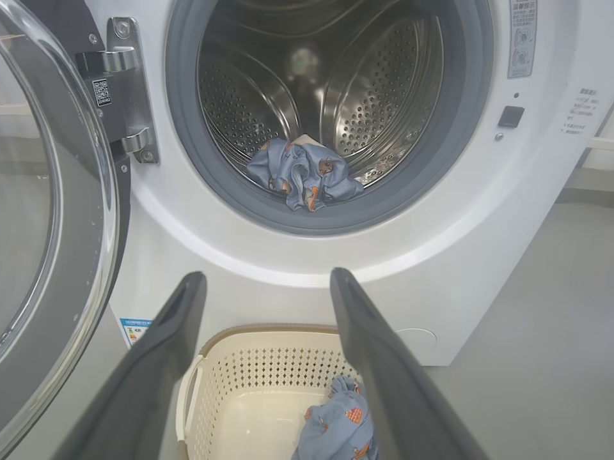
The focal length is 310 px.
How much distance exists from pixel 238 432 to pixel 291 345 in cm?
15.2

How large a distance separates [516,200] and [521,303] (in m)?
0.497

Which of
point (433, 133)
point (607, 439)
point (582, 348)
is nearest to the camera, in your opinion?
point (433, 133)

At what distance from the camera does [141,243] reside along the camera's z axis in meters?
0.369

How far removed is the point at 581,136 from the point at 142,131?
456 mm

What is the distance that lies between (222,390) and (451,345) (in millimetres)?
379

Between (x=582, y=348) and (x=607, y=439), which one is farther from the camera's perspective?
(x=582, y=348)

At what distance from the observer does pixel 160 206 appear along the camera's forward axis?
35.6 centimetres

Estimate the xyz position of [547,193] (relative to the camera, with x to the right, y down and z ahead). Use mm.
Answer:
(279, -42, 382)

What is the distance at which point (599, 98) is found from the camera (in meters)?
0.323

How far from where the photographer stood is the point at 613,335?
69.8cm

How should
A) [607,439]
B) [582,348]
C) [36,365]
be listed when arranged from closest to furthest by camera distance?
[36,365]
[607,439]
[582,348]

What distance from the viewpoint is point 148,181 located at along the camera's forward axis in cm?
34.0

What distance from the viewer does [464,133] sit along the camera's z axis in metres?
0.346

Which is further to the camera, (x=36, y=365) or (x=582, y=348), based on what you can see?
(x=582, y=348)

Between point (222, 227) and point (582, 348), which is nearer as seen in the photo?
point (222, 227)

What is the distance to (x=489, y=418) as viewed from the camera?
20.59 inches

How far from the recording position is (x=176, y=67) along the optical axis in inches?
11.03

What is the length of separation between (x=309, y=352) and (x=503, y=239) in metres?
0.317

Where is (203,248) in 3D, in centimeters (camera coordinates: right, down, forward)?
(-13.4, 2.5, 39.0)

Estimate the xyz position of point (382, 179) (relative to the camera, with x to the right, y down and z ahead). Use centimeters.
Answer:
(9.9, -6.5, 41.9)

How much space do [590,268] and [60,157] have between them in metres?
1.187

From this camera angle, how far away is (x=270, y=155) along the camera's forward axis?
0.431 meters
